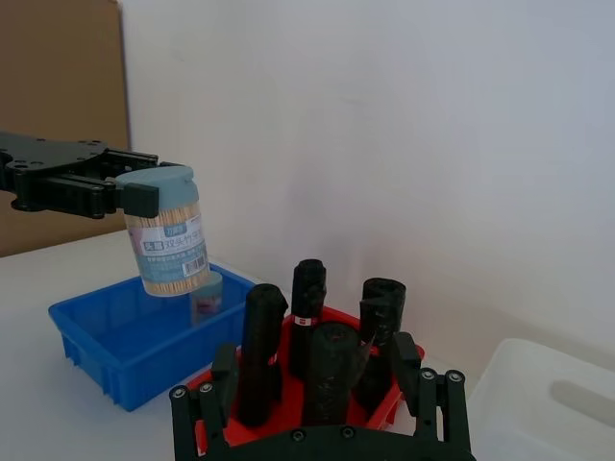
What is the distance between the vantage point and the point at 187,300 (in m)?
0.641

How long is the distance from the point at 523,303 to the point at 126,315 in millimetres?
552

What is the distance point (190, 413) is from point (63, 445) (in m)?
0.356

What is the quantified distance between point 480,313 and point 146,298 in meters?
0.491

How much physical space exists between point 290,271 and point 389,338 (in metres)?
0.313

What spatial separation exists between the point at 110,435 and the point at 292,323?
230mm

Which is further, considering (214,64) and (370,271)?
(214,64)

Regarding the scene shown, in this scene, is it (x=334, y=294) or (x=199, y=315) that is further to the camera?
(x=334, y=294)

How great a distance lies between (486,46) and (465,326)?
0.363 metres

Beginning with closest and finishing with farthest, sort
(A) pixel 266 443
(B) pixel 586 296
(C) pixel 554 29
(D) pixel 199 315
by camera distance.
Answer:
(A) pixel 266 443, (C) pixel 554 29, (B) pixel 586 296, (D) pixel 199 315

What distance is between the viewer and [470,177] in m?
0.482

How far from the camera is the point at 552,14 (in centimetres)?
39.7

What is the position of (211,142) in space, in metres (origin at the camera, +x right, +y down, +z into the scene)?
(-0.185, -0.174, 0.744)

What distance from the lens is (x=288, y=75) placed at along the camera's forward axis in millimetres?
607

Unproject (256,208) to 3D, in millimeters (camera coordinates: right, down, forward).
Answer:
(-94, -42, 717)

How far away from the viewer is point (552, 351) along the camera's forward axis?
0.413 meters

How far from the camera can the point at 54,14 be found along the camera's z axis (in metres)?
0.706

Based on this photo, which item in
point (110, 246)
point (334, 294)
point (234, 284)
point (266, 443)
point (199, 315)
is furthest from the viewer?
point (110, 246)

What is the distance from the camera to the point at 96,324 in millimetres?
528

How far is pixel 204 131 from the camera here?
0.749m

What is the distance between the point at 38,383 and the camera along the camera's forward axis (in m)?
0.450

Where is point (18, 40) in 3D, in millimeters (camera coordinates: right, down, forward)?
(-515, -342, 674)

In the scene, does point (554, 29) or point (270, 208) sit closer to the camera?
point (554, 29)
